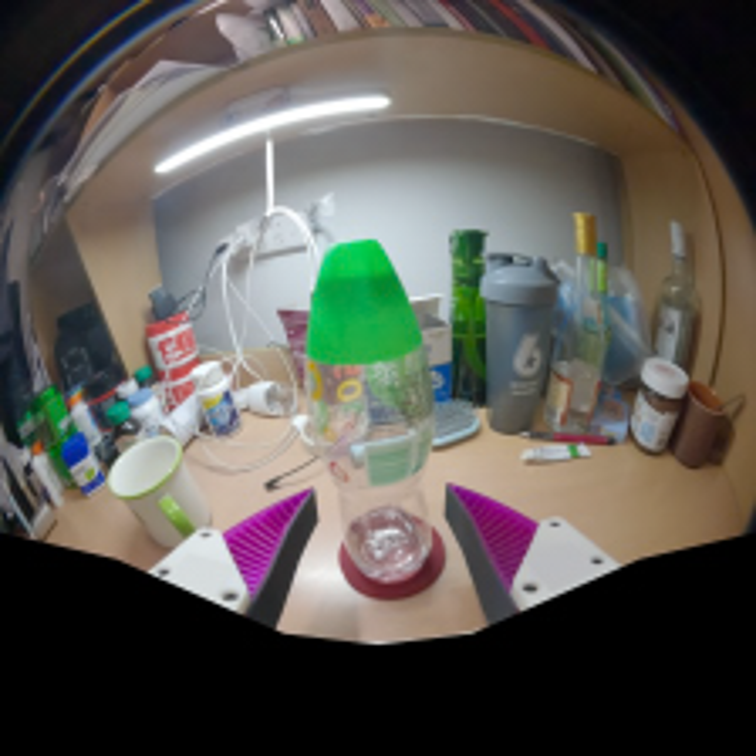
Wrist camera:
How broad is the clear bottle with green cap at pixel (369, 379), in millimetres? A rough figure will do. 53 mm
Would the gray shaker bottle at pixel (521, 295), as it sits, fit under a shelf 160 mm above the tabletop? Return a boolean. false
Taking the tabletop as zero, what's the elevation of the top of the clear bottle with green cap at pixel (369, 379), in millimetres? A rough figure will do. 232 mm
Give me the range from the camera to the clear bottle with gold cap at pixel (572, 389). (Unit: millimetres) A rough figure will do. 302 mm
